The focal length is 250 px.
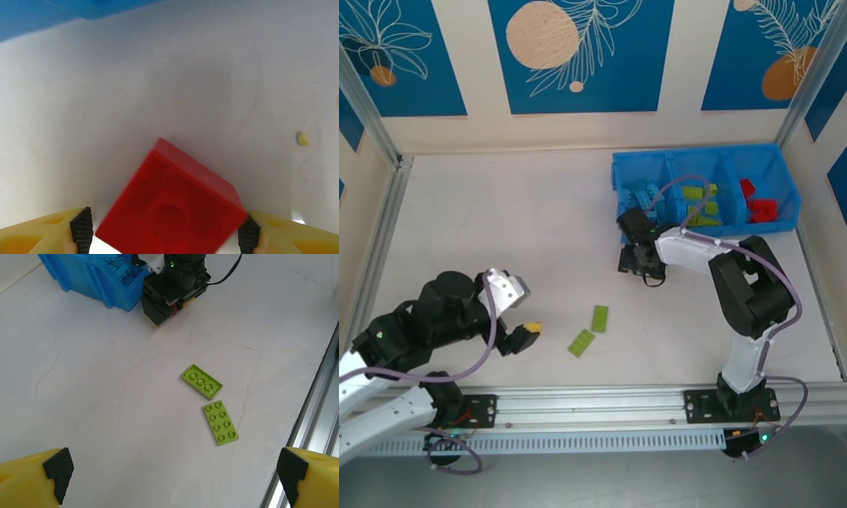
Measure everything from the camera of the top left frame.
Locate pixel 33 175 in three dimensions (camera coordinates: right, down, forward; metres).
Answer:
(-0.054, 0.019, 0.098)

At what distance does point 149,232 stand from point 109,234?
12mm

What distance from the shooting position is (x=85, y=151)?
9.5 centimetres

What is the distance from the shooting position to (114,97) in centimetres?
9.1

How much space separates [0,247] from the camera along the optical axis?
0.065 m

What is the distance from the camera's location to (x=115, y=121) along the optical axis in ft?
0.302

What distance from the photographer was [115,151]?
9.4 centimetres

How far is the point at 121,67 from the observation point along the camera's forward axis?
8.9 centimetres

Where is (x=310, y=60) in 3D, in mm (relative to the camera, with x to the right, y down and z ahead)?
(46, -22, 84)

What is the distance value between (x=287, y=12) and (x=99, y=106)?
70 mm

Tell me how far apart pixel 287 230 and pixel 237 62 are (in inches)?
2.14

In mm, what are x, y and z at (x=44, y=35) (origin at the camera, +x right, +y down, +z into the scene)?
(-45, -33, 89)

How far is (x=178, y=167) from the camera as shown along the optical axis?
72mm

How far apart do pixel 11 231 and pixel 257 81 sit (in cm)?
8.9

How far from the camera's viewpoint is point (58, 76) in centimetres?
9.1

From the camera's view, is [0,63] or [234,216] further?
[0,63]

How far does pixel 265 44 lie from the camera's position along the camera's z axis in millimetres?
85

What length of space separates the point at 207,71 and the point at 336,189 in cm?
6.2

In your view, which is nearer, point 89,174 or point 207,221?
point 207,221

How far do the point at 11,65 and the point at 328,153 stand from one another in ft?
0.387
